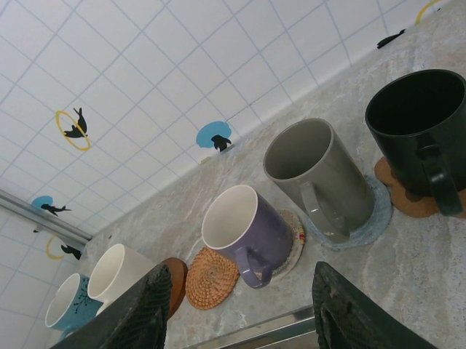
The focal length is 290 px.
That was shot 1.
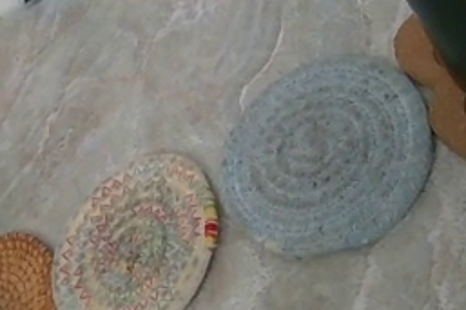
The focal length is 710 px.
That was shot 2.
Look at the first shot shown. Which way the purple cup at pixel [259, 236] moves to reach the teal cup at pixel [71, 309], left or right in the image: left.
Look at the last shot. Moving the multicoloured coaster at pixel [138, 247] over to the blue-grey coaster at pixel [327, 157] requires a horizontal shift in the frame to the right.
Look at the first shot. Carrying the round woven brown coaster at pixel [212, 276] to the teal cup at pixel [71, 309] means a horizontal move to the left in the frame.
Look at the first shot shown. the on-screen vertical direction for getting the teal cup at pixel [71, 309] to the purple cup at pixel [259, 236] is up
